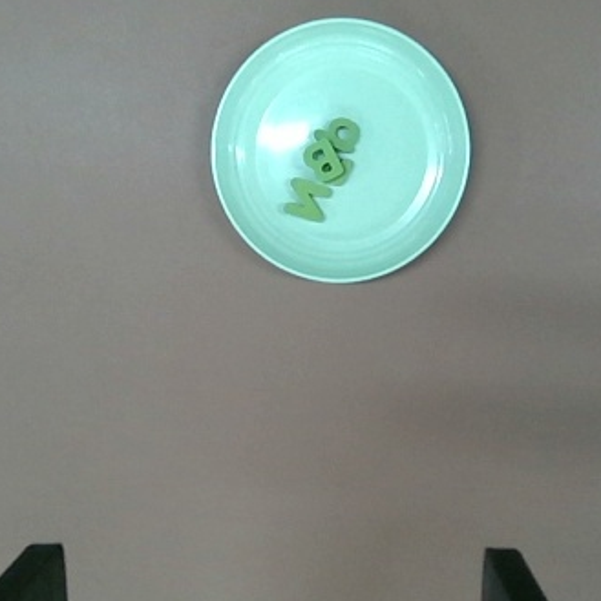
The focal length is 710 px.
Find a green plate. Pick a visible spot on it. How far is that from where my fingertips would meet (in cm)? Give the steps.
Where the fingertips would meet: at (273, 587), depth ~ 16.4 cm
Green plate: at (326, 70), depth ~ 55.3 cm
Forward = object depth - fingertip depth = 55.3 - 16.4 = 38.9 cm
Right of the fingertips ~ 1.6 cm
Down from the fingertips ~ -25.8 cm
Distance = sqrt(forward**2 + right**2 + down**2) = sqrt(38.9**2 + 1.6**2 + (-25.8)**2) = 46.7 cm
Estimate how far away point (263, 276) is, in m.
0.590
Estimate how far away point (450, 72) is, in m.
0.554
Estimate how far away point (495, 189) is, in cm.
56.8
